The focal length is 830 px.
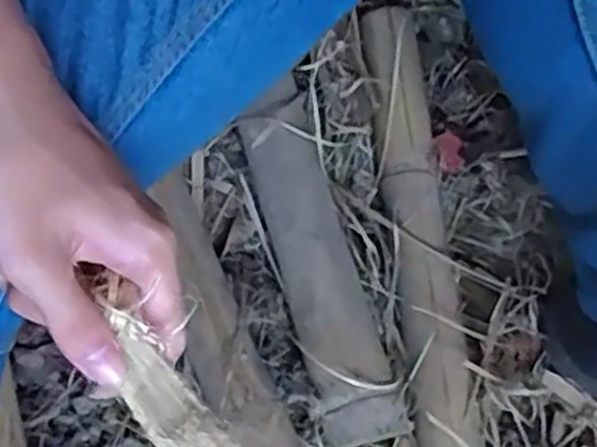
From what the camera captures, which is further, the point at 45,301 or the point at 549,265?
the point at 549,265

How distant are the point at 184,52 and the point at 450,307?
0.31 metres

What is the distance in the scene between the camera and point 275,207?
0.60 metres

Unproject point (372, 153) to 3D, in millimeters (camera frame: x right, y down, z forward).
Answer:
(57, -54, 650)

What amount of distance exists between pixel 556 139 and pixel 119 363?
0.936ft

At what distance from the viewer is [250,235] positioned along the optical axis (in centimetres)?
63.5

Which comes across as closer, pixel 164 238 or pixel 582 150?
pixel 164 238

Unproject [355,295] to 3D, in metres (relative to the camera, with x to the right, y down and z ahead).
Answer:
(0.040, 0.051, 0.589)

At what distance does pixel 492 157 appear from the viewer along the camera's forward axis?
658 mm

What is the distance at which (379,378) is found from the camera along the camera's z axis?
21.85 inches

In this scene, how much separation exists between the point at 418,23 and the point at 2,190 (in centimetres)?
48.0

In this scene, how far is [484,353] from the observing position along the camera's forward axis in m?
0.59

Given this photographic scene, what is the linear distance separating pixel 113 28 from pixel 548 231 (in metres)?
0.41

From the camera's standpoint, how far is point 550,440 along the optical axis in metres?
0.59

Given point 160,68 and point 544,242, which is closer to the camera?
point 160,68

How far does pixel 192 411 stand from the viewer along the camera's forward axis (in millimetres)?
330

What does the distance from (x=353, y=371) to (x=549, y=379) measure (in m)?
0.14

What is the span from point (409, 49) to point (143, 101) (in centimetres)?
35.2

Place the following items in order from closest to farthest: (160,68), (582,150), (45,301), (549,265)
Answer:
(45,301), (160,68), (582,150), (549,265)

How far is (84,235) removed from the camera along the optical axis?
316 mm

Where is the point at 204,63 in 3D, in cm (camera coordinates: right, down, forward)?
(-4.2, -7.0, 36.8)

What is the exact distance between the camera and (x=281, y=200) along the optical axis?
0.60 meters

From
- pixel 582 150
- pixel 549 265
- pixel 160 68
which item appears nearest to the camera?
pixel 160 68
